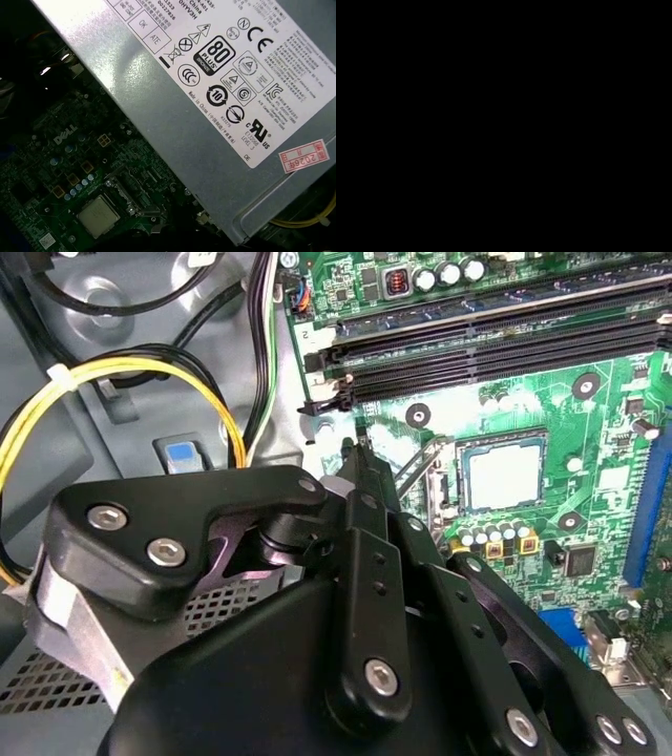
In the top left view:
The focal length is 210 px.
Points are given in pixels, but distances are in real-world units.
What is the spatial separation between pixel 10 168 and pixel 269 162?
23.7cm

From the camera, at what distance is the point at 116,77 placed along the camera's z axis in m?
0.07

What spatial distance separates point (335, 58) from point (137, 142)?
0.553 ft

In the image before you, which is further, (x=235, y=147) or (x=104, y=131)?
(x=104, y=131)

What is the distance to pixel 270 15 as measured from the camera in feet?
0.22

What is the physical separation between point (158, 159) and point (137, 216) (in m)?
0.06

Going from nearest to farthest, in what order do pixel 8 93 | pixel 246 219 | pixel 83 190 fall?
pixel 246 219
pixel 8 93
pixel 83 190

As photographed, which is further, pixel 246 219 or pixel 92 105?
pixel 92 105

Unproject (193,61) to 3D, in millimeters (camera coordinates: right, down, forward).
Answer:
(8, -22, 67)

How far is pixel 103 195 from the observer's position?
0.665 feet

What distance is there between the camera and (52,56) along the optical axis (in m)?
0.17

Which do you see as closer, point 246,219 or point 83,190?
point 246,219

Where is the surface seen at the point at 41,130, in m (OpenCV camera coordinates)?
(-0.126, 0.002, 0.208)

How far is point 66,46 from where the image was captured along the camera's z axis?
0.565 ft

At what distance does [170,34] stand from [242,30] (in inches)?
0.92

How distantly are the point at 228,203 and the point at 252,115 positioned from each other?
2.9cm

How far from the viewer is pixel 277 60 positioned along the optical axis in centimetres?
6.7

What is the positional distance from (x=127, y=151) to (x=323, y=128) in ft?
0.55

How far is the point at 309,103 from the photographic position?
0.217ft

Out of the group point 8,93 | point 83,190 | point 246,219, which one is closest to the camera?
point 246,219

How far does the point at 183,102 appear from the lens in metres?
0.07

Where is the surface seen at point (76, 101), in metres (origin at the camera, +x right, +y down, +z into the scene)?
(-0.091, -0.027, 0.209)

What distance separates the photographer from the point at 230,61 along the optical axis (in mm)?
67
